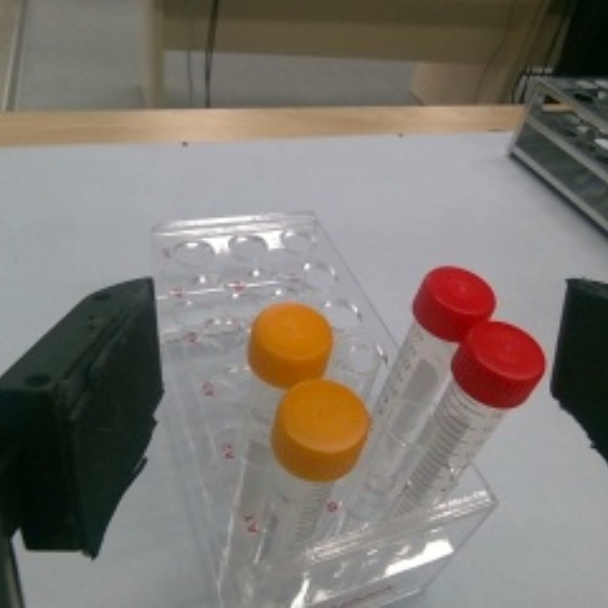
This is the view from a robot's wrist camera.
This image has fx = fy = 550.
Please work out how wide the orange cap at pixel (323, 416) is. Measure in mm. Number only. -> 20
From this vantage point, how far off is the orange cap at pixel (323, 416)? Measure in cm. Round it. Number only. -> 12
